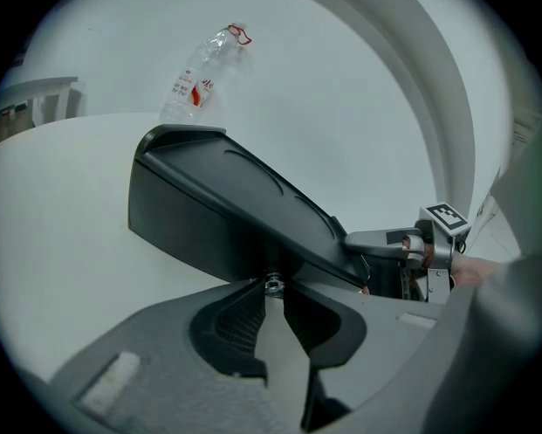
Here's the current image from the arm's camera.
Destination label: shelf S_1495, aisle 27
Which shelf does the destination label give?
The label gives shelf S_1495.
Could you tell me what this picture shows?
A wrist or hand-held camera looks past dark gripper jaws at a black, tray-like object over a white surface, with a clear plastic bottle lying beyond it and another gripper device on the right.
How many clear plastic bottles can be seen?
Just one
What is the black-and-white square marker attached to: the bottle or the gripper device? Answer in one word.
Gripper
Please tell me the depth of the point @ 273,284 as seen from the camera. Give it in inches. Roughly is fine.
4 inches
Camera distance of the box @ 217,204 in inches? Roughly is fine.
3 inches
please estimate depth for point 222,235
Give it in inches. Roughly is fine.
4 inches
